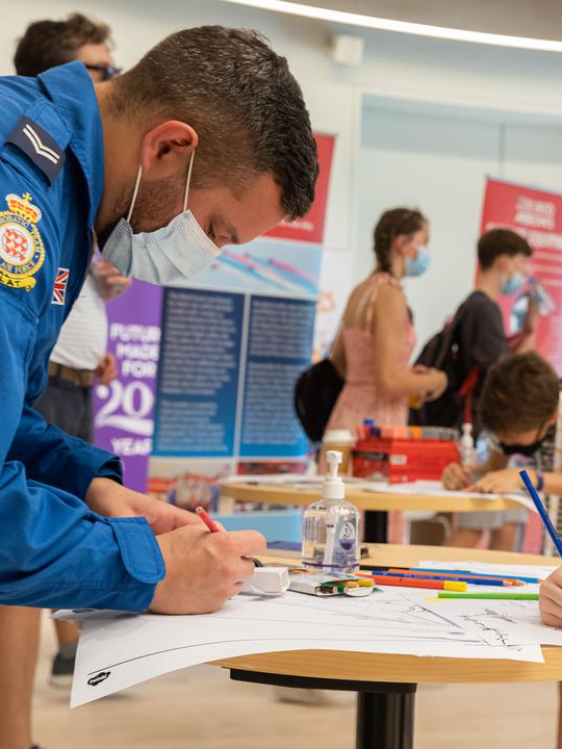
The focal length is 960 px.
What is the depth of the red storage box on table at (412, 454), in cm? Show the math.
Edge pixels: (351, 453), (461, 457)
True size parallel to the image plane ≈ 33.6 cm
Size in pixels = √((461 - 351)² + (457 - 453)²) = 110 px
Distance = focal length × true size / size in pixels = 960 × 33.6 / 110 = 293.2 cm
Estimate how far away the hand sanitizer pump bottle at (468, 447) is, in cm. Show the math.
Edge pixels: (464, 423), (470, 467)
True size parallel to the image plane ≈ 15.4 cm
Size in pixels = √((470 - 464)² + (467 - 423)²) = 44 px
Distance = focal length × true size / size in pixels = 960 × 15.4 / 44 = 336.0 cm
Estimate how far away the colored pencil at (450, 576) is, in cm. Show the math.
Edge pixels: (373, 571), (529, 583)
True size parallel to the image plane ≈ 22.5 cm
Size in pixels = √((529 - 373)² + (583 - 571)²) = 156 px
Distance = focal length × true size / size in pixels = 960 × 22.5 / 156 = 138.5 cm
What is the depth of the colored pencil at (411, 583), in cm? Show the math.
Edge pixels: (356, 575), (467, 585)
True size parallel to the image plane ≈ 15.5 cm
Size in pixels = √((467 - 356)² + (585 - 575)²) = 111 px
Distance = focal length × true size / size in pixels = 960 × 15.5 / 111 = 134.1 cm
